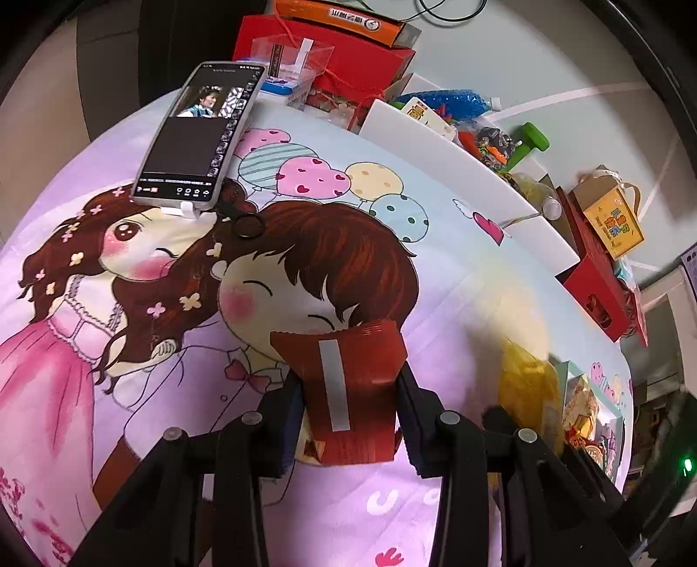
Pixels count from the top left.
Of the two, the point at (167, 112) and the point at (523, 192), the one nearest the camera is the point at (167, 112).
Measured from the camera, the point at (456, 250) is two hundred forty-four millimetres away.
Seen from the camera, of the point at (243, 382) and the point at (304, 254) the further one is the point at (304, 254).
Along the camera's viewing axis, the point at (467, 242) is two hundred fifty-six millimetres out.
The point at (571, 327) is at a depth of two hundred ninety-five millimetres.
